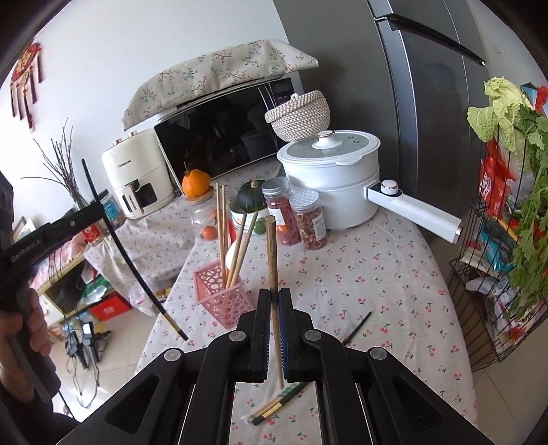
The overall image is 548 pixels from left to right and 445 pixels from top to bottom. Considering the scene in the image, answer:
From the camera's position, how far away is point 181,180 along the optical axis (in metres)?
0.589

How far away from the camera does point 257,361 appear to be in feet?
0.222

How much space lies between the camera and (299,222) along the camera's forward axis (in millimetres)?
410

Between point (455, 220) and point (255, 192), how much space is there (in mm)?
433

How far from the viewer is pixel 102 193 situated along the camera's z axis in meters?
0.588

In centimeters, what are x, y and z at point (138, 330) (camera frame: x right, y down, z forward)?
(-64.8, 42.3, 77.4)

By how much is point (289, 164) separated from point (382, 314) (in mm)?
324

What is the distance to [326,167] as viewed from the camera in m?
0.358

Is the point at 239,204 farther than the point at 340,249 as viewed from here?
Yes

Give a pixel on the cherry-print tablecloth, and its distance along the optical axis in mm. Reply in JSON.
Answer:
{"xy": [359, 274], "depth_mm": 365}

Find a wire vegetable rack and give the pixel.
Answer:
(507, 239)

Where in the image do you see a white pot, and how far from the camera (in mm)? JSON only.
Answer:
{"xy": [337, 181], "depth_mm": 373}

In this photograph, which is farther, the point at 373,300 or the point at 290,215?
the point at 290,215

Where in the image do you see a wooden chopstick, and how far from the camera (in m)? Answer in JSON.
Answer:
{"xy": [272, 253], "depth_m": 0.126}

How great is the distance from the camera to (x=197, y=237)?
0.605 m

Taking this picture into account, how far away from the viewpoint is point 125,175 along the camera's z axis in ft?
1.809

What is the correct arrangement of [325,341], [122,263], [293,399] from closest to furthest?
[325,341] → [293,399] → [122,263]

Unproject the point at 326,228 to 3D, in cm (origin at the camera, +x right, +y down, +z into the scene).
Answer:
(11.1, -2.8, 45.9)

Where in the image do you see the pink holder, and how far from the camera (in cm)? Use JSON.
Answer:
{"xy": [219, 294], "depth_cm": 29.2}

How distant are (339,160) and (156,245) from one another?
67.6cm

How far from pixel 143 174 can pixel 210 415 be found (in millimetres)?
740

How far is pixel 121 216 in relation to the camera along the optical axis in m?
0.653
